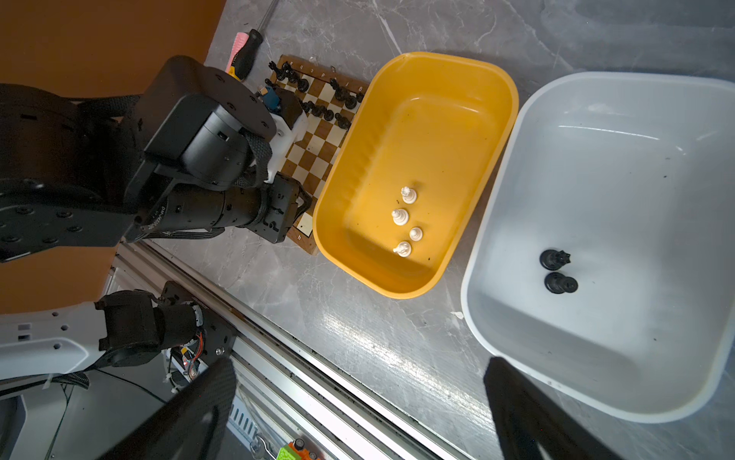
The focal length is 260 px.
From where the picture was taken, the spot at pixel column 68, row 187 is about 12.8 centimeters away.
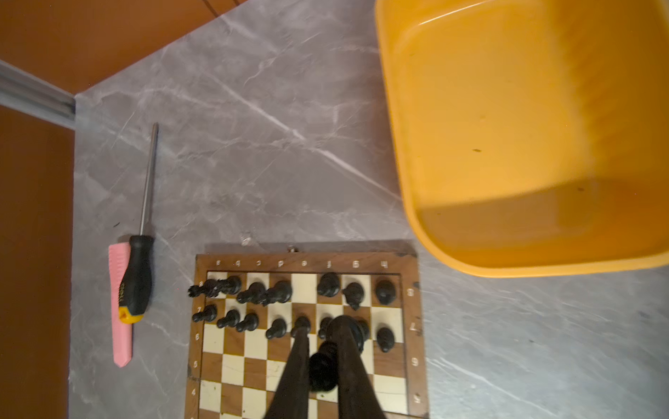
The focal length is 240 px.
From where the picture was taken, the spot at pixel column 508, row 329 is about 19.9 centimeters away.
